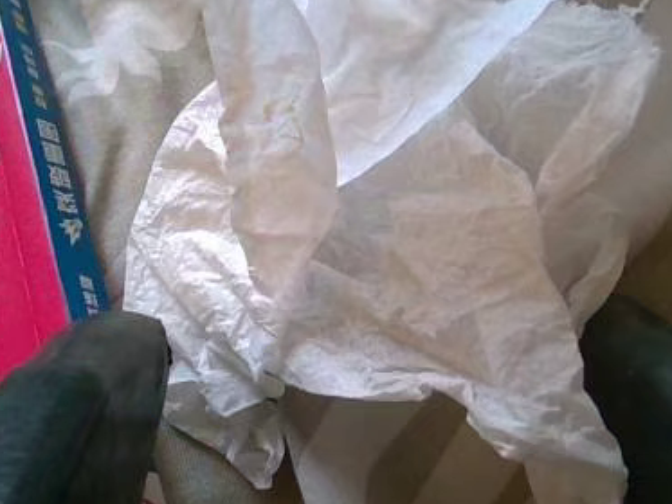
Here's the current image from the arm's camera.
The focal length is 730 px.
Q1. Give me the range from the camera to the spot at 494,492. Report lengths in centimeters.
A1. 9.2 cm

Q2. distance from camera to the spot at 422,292 in centimeters?
A2. 8.3 cm

Q3. What's the depth to the spot at 471,114 in centimeters?
A3. 8.7 cm

Q4. Roughly how far is the spot at 438,89 from the spot at 408,18 in the actual scene in centimeters?
A4. 1.1 cm

Q5. What's the depth of the spot at 231,254 in this frame in centimeters?
A5. 10.8 cm

